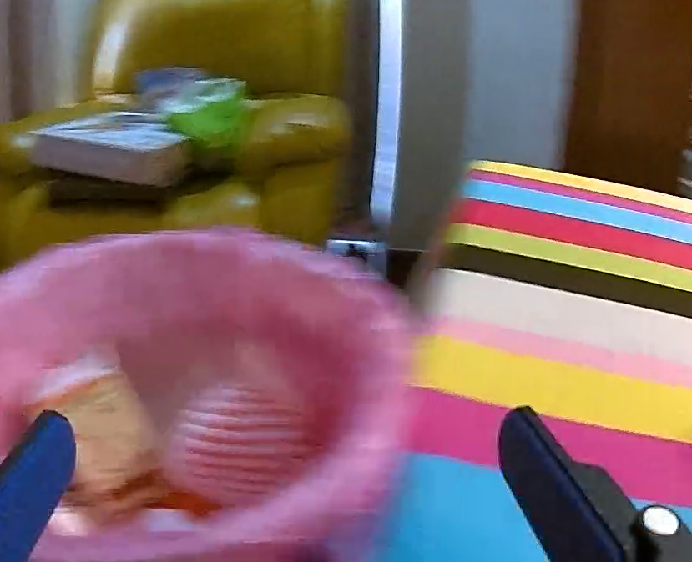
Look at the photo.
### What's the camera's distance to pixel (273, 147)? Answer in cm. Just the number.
100.1

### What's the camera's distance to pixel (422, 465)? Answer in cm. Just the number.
20.3

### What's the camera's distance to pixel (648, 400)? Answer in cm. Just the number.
23.7

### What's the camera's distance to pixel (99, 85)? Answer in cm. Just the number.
146.4

